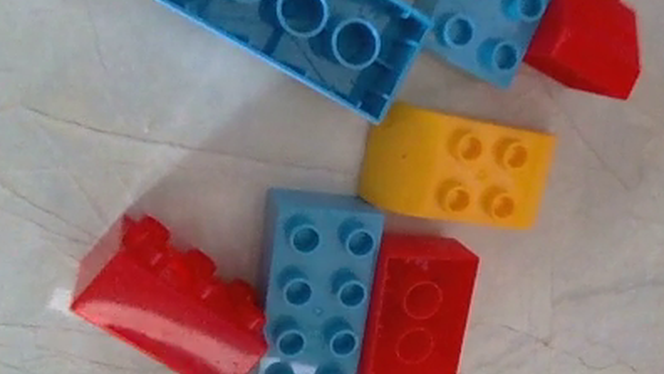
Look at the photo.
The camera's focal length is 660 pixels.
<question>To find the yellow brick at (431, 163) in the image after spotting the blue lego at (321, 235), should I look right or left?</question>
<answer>right</answer>
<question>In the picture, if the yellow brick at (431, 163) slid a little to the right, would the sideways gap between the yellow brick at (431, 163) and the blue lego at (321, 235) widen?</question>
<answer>yes</answer>
